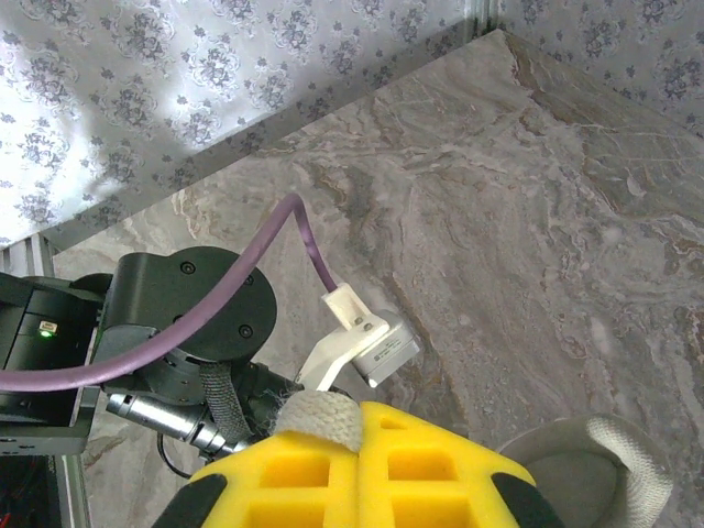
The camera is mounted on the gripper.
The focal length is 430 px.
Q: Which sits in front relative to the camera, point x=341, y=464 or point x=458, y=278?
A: point x=341, y=464
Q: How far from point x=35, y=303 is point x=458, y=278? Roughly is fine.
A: approximately 34 cm
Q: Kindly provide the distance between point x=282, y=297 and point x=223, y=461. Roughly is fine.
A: approximately 38 cm
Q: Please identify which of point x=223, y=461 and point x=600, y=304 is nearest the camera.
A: point x=223, y=461
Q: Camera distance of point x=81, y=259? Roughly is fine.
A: approximately 53 cm
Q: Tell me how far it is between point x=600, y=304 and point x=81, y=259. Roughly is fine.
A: approximately 58 cm
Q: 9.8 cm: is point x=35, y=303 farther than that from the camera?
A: yes
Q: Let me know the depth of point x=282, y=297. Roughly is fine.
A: approximately 45 cm
